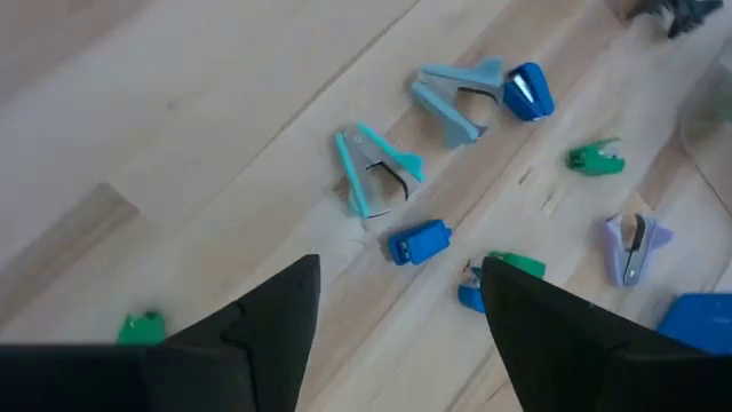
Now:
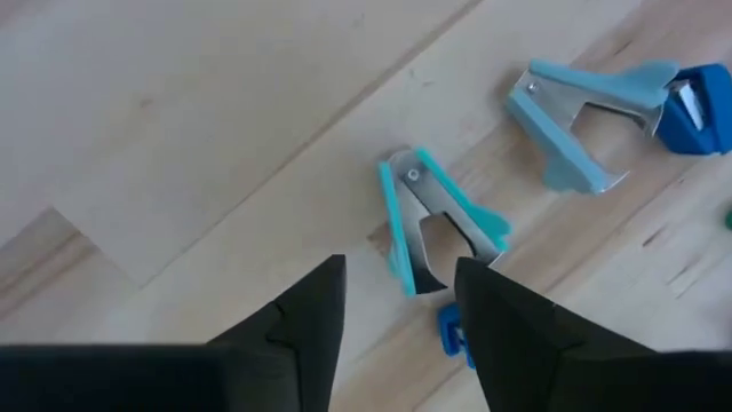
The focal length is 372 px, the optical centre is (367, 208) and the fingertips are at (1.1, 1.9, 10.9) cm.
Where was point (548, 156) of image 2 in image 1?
[443, 123]
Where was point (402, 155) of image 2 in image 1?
[349, 127]
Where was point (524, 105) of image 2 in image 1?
[421, 91]
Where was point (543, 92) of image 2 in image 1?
[432, 82]
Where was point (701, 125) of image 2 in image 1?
[532, 100]
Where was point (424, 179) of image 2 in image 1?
[366, 141]
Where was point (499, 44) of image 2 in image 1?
[402, 57]
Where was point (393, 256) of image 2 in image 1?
[351, 196]
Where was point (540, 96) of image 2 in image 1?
[430, 85]
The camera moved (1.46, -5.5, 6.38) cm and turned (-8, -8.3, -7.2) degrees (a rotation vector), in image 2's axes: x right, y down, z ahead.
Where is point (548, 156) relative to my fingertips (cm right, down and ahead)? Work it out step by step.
In image 1: (443, 123)
Lens distortion: small
Without the rotation = (443, 123) rotated by (8, 8.3, 7.2) degrees = (520, 76)
Shift in y = 76 − 156 = -80 px
Pixels from centre = 76 − 208 = -132 px
Depth = (focal length × move down − pixels from centre × move ahead) / shift = (372 × (-5.5) − (-132) × 6.38) / (-80) = (-2046 − (-842.16)) / (-80) = -1203.84 / (-80) = 15.0 cm
Right of the camera = (x − centre x) × depth / focal length = (548 − 367) × 15.0 / 372 = 7.3 cm
Down from the camera = (y − centre y) × depth / focal length = (156 − 208) × 15.0 / 372 = -2.1 cm
From the fingertips = (right, down, depth) − fingertips = (7.3, -2.1, 15.0) − (1.1, 1.9, 10.9) = (6.2, -4.0, 4.1) cm
If I closed now, would that point be between the fingertips? no
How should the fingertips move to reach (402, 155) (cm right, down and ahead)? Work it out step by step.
In image 1: (349, 127)
Lens distortion: small
Without the rotation = (349, 127) rotated by (8, 8.3, 7.2) degrees = (418, 72)
Shift in y = 72 − 155 = -83 px
Pixels from centre = 72 − 208 = -136 px
Depth = (focal length × move down − pixels from centre × move ahead) / shift = (372 × (-5.5) − (-136) × 6.38) / (-83) = (-2046 − (-867.68)) / (-83) = -1178.32 / (-83) = 14.2 cm
Right of the camera = (x − centre x) × depth / focal length = (402 − 367) × 14.2 / 372 = 1.3 cm
Down from the camera = (y − centre y) × depth / focal length = (155 − 208) × 14.2 / 372 = -2.0 cm
From the fingertips = (right, down, depth) − fingertips = (1.3, -2.0, 14.2) − (1.1, 1.9, 10.9) = (0.2, -3.9, 3.3) cm
If I closed now, would that point be between the fingertips? no
